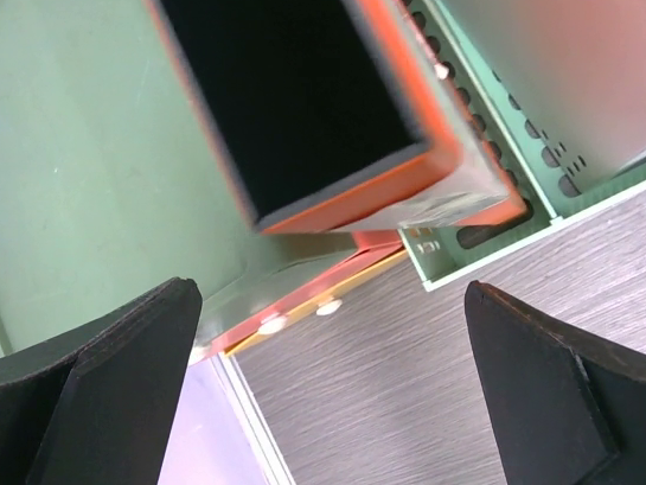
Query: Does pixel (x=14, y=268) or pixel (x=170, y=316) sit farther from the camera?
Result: pixel (x=14, y=268)
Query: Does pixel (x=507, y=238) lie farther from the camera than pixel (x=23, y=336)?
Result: yes
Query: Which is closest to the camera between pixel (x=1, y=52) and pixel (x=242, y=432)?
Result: pixel (x=1, y=52)
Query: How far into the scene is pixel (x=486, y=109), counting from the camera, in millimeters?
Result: 301 mm
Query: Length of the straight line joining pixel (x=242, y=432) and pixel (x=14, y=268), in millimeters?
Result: 292 mm
